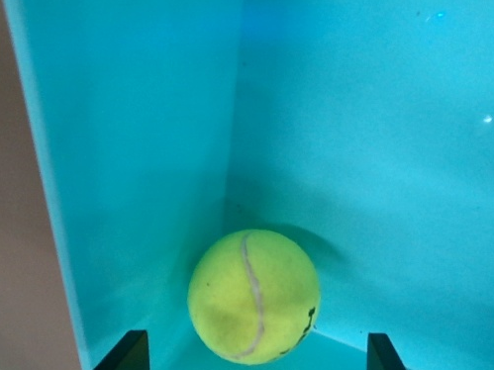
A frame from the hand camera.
### Who is nearer to the camera, the blue bin or the tennis ball?
A. the tennis ball B. the blue bin
B. the blue bin

### How wide is the tennis ball, so I know how far to open the claw?
A. 62 millimeters B. 107 millimeters
A. 62 millimeters

### How much distance lies between the tennis ball at x=252, y=296 and the blue bin at x=147, y=113, point to point?
A. 45 millimeters B. 85 millimeters C. 305 millimeters D. 161 millimeters
B. 85 millimeters

